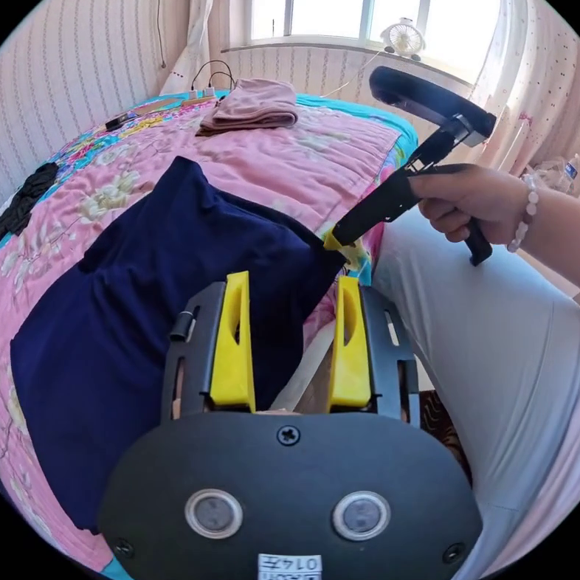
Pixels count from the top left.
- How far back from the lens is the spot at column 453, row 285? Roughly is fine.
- approximately 21 centimetres
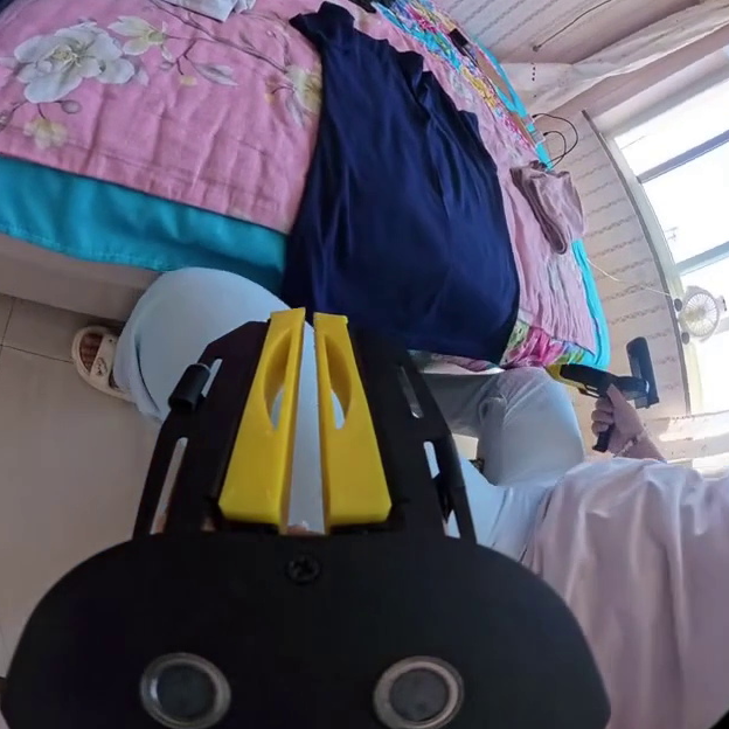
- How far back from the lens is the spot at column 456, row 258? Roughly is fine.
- approximately 49 centimetres
